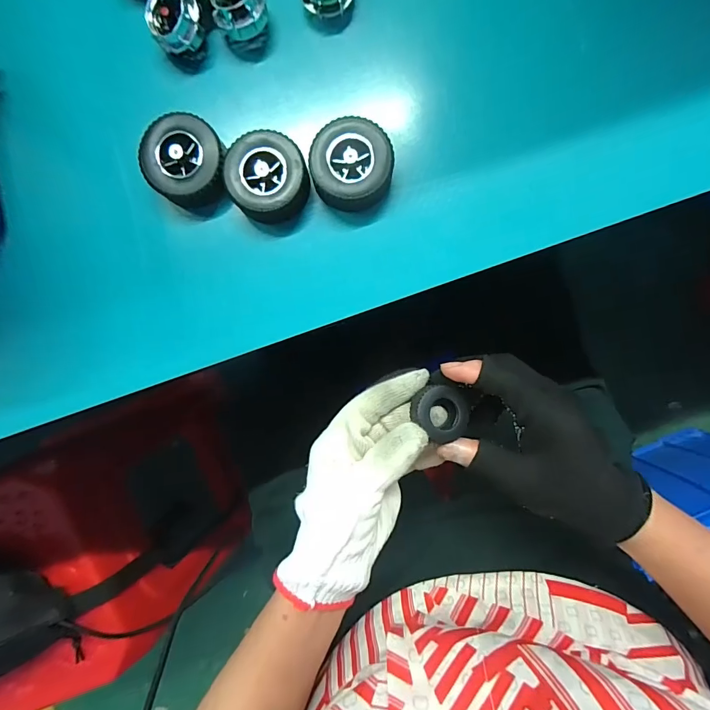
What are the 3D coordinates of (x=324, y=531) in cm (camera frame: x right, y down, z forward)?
(-1.9, 11.0, 24.6)

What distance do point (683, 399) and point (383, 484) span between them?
101.8 cm

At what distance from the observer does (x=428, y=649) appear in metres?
0.211

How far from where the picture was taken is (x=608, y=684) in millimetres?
176

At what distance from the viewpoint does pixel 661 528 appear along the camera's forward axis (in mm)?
230

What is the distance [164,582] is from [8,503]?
220 mm

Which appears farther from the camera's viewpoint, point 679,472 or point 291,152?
point 679,472

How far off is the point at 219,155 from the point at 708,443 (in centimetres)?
109.4

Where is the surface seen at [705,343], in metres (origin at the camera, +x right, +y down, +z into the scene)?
(0.780, -0.024, 0.881)

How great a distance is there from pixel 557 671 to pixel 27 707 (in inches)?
24.91

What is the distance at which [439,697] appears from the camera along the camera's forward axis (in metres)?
0.199

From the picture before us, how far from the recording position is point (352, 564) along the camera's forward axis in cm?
25.1

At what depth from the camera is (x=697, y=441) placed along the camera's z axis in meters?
0.872

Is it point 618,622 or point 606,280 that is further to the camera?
point 606,280

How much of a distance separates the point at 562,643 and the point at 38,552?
54.0 centimetres

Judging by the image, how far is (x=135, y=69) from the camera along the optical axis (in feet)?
0.734

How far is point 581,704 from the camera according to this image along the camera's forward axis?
0.567ft

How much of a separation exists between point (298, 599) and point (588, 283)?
1.018m

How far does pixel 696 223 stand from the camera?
0.834 m

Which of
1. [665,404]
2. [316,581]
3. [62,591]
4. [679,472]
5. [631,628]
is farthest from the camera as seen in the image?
[665,404]

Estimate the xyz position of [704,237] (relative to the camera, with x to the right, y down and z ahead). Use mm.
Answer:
(734, -247, 834)

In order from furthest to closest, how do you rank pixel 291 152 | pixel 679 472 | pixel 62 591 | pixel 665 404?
pixel 665 404 > pixel 679 472 > pixel 62 591 > pixel 291 152

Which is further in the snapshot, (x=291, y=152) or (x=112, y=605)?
(x=112, y=605)
